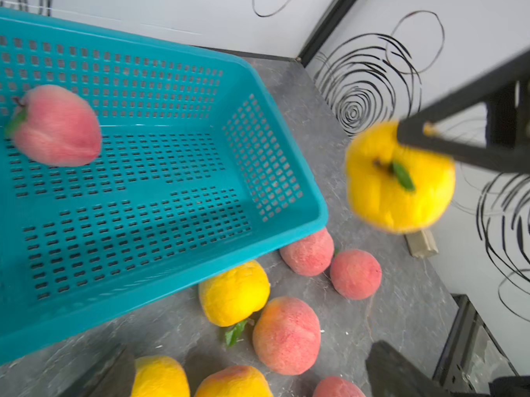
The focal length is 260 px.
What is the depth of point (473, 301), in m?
0.638
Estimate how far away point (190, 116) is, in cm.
40.5
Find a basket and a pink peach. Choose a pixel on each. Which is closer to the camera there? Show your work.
Basket: at (120, 212), depth ≈ 30.3 cm
Pink peach: at (56, 126), depth ≈ 24.5 cm
Comparison: 24.5 < 30.3
Answer: pink peach
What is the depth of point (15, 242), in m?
0.241
